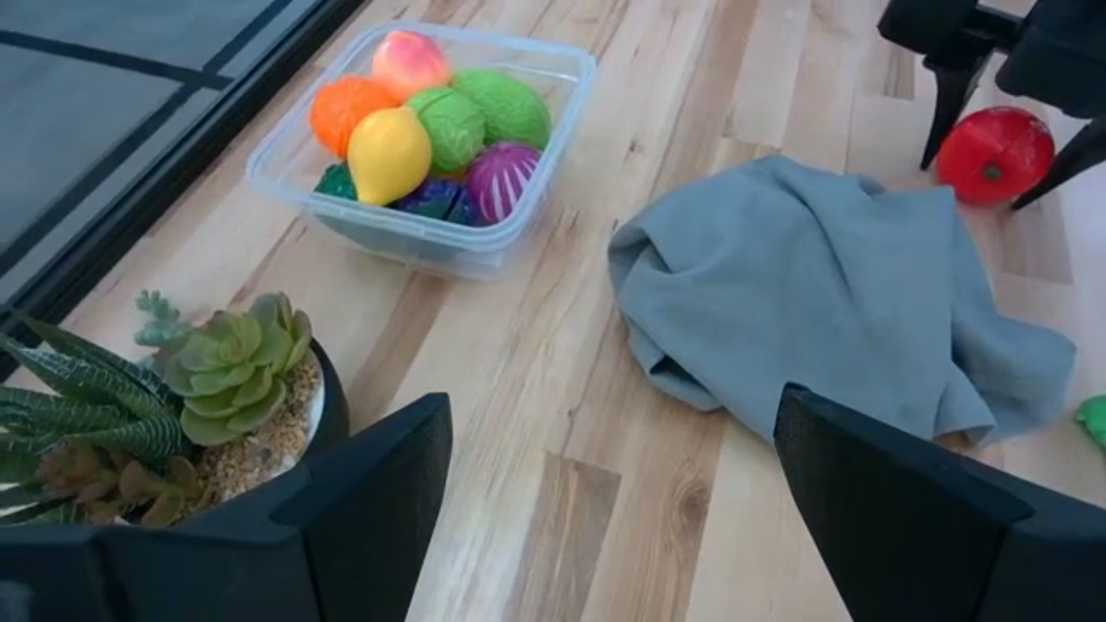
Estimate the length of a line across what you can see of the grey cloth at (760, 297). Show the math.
Real span ≈ 19.0 cm
Edge pixels: (617, 295), (992, 301)
Span in the image = √((992 - 617)² + (301 - 295)²) = 375 px
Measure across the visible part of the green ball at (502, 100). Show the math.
Real span ≈ 5.6 cm
Edge pixels: (483, 69), (528, 143)
Span in the image = √((528 - 483)² + (143 - 69)²) = 87 px
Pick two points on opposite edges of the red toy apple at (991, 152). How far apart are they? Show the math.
Real span ≈ 5.7 cm
Edge pixels: (960, 121), (1028, 189)
Span in the image = √((1028 - 960)² + (189 - 121)²) = 96 px
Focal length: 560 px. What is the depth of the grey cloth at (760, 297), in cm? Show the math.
Depth = focal length × real span / span in the image = 560 × 19.0 / 375 = 28.4 cm
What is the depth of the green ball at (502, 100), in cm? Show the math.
Depth = focal length × real span / span in the image = 560 × 5.6 / 87 = 36.0 cm
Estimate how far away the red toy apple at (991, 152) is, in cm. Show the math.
Depth = focal length × real span / span in the image = 560 × 5.7 / 96 = 33.2 cm
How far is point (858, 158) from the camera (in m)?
0.390
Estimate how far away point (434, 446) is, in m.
0.095
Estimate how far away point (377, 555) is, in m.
0.075
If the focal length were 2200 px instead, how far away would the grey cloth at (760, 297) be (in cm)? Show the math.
Depth = focal length × real span / span in the image = 2200 × 19.0 / 375 = 111.5 cm
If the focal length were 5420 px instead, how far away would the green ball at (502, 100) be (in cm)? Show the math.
Depth = focal length × real span / span in the image = 5420 × 5.6 / 87 = 348.9 cm
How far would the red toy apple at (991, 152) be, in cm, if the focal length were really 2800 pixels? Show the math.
Depth = focal length × real span / span in the image = 2800 × 5.7 / 96 = 166.2 cm
